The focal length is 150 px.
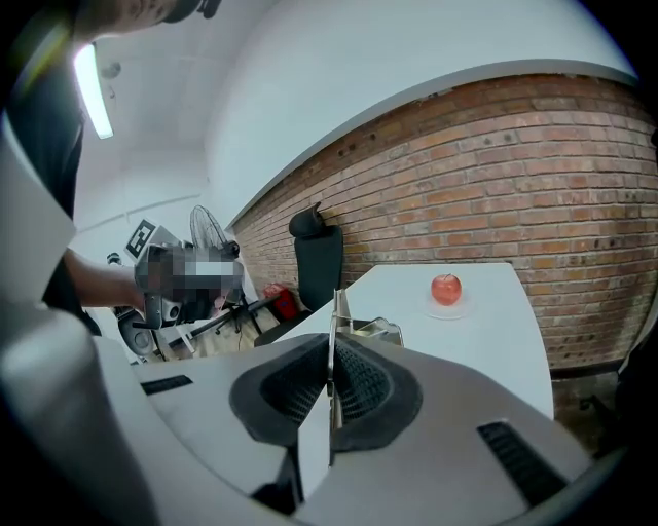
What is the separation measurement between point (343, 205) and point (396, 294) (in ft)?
1.897

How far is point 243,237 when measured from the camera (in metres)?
2.206

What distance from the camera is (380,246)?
31.18 inches

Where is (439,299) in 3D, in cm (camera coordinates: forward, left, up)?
(35.9, -29.1, -10.2)

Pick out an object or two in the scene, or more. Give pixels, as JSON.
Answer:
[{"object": "utensil", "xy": [336, 307]}]

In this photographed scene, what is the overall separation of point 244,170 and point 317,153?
856 mm

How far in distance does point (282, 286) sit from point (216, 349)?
136.8cm

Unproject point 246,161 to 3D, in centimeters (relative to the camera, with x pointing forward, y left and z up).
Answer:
(116.8, 75.5, 89.8)

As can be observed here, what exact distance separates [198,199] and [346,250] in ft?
9.359

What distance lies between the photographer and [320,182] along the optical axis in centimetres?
90.6

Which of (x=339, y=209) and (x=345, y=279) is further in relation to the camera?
(x=345, y=279)

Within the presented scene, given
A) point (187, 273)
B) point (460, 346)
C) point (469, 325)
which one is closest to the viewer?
point (187, 273)

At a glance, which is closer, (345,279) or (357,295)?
(357,295)

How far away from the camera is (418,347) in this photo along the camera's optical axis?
27.8cm

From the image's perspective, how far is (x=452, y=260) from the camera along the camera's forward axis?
0.574 m

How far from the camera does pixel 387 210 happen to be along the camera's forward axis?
70.5 cm

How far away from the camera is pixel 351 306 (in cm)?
51.6

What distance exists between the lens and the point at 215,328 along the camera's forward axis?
2.248 meters
